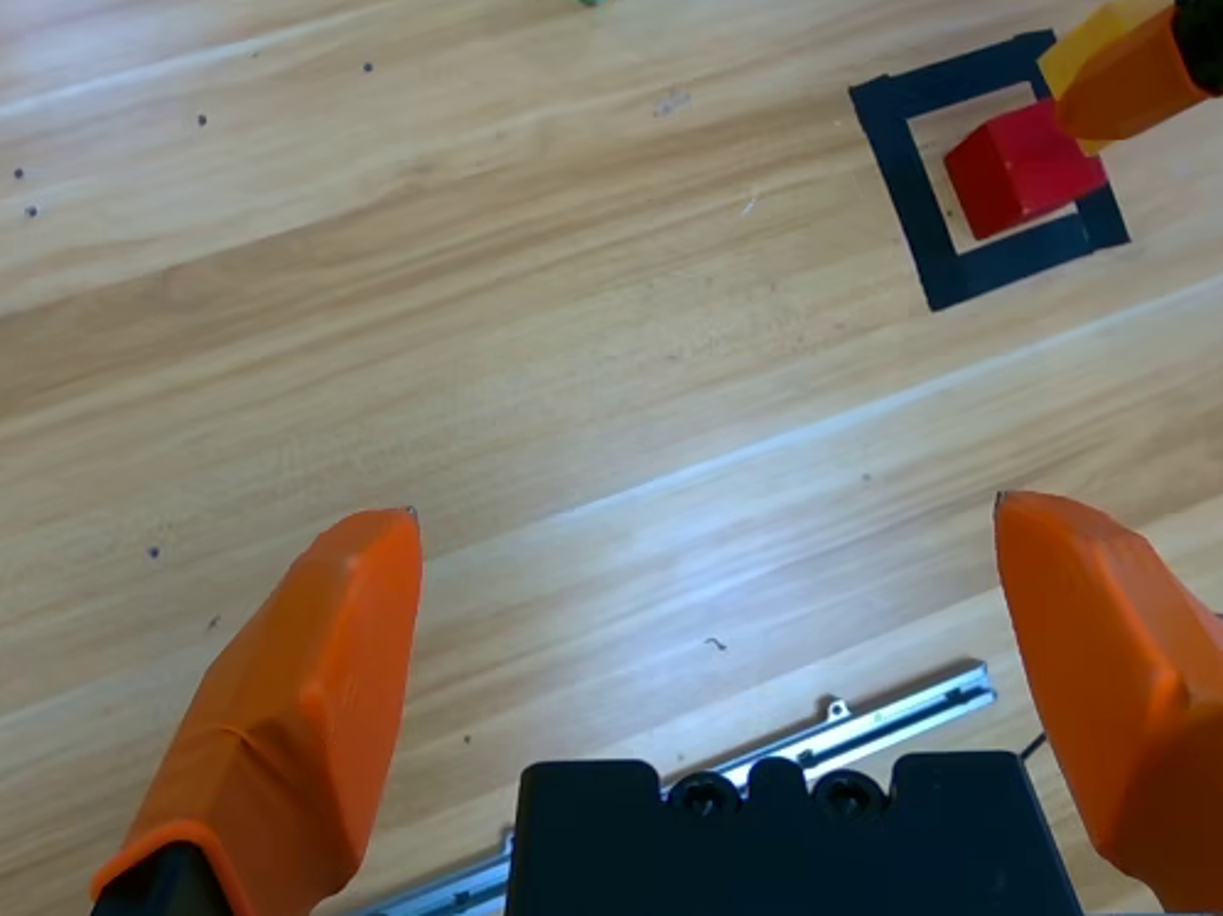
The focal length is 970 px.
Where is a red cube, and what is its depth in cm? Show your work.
Location: (1022, 168)
Edges: (1004, 117), (1044, 215)
Apparent size = sqrt((1044 - 1004)^2 + (215 - 117)^2) = 106 px
Actual size ≈ 4.2 cm
Depth = focal length * actual size / apparent size = 970 * 4.2 / 106 = 38.4 cm
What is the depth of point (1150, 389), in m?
0.42
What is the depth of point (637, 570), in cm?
38.5
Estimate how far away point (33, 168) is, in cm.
36.2
